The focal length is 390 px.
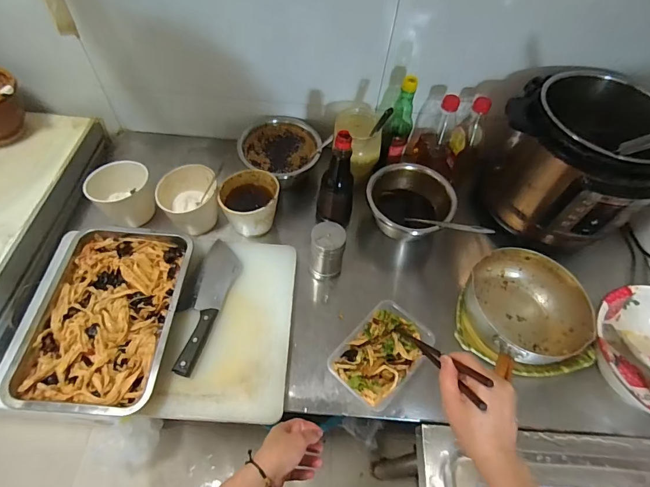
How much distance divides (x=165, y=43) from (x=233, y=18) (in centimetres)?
14.4

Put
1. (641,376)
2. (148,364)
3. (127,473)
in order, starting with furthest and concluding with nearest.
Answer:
(127,473), (641,376), (148,364)

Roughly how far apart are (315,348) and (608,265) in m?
0.672

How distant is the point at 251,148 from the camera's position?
2.651 ft

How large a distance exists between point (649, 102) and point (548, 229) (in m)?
0.262

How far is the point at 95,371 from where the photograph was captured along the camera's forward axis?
55.8 centimetres

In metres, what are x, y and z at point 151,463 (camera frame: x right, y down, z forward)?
(-0.517, 0.656, 1.137)

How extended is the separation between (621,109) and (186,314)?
83.0cm

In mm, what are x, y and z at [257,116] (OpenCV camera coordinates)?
(-155, -294, 886)

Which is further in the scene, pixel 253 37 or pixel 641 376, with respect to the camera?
pixel 253 37

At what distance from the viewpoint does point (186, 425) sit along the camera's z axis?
1.204 metres

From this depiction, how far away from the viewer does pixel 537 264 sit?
2.328 ft

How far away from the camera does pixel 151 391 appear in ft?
1.773

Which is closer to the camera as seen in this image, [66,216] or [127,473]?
[66,216]

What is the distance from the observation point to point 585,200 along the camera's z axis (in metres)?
0.629

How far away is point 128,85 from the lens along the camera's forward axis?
0.808m

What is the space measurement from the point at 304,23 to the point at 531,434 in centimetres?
89.3

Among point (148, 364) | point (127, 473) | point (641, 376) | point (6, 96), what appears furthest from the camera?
point (127, 473)

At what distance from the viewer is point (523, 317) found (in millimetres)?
701

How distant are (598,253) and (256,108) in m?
0.830

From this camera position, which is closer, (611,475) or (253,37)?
(611,475)

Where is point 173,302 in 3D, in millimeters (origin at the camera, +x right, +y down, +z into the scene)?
(-243, 95, 614)

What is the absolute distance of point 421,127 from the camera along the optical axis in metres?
0.836
